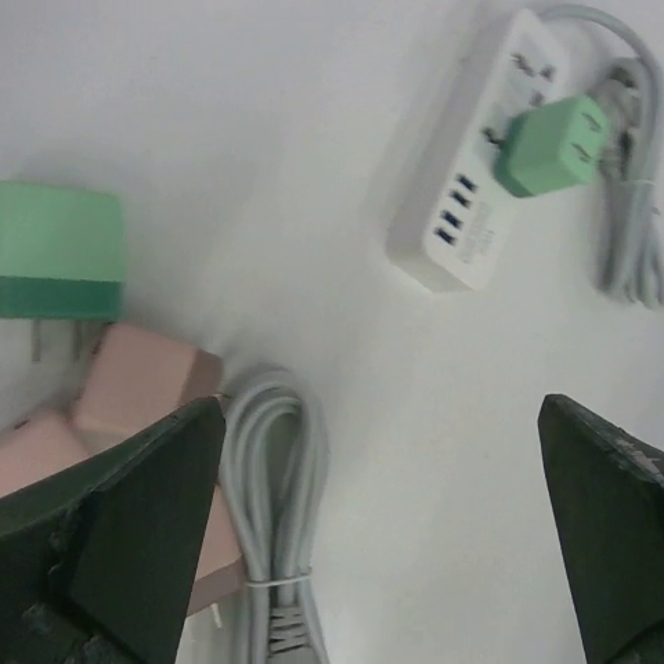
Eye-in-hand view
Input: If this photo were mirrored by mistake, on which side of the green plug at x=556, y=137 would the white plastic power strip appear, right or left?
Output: right
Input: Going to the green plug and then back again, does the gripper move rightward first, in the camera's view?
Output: yes
